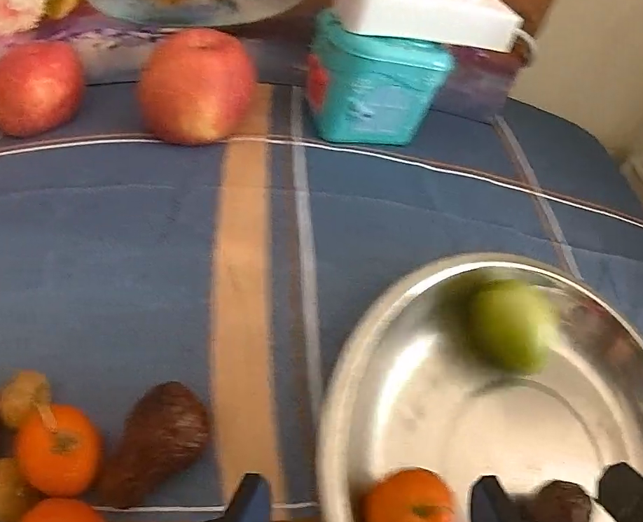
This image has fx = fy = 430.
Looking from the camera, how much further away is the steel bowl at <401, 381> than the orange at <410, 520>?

57 mm

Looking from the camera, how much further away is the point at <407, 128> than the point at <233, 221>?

71 mm

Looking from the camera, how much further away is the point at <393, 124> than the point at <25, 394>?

149 mm

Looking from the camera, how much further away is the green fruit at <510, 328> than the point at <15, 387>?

56 mm

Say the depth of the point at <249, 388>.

174 mm

